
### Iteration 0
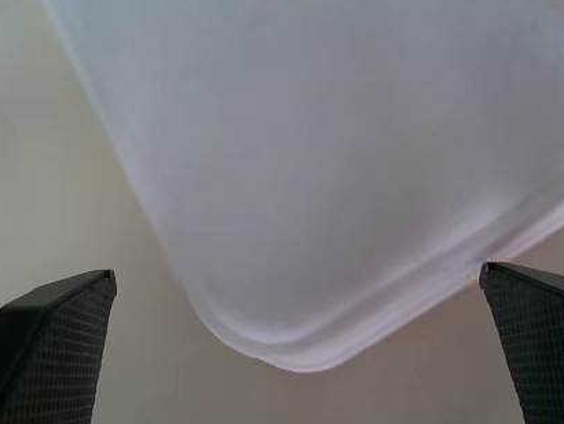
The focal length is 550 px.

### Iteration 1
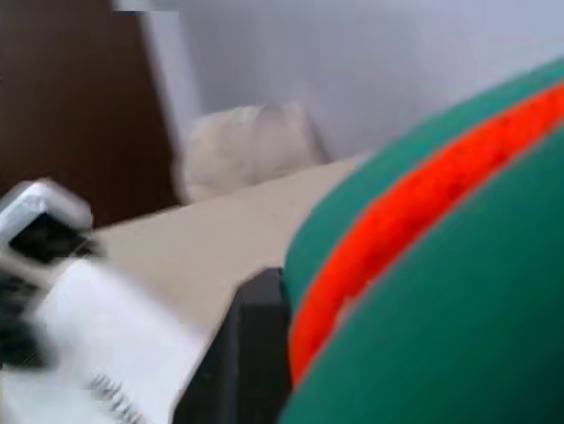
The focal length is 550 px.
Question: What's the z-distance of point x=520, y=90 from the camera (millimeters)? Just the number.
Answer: 67

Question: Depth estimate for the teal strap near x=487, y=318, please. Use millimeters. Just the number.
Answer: 49

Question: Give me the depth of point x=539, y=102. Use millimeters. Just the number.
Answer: 62

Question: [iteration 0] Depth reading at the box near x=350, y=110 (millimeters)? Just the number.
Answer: 106

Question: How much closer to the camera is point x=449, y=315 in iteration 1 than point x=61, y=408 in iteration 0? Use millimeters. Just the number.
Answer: 22

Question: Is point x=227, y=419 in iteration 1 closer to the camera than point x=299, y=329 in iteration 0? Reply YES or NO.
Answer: YES

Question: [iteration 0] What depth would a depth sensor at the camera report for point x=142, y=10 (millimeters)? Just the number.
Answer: 124

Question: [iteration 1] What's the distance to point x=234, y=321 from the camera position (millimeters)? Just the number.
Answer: 76

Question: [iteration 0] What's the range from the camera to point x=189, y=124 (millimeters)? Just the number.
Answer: 109

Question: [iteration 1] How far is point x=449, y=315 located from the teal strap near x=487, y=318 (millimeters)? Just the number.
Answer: 3

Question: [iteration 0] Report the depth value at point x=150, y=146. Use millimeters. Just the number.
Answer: 108

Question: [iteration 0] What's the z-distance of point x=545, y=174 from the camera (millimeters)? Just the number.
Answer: 99

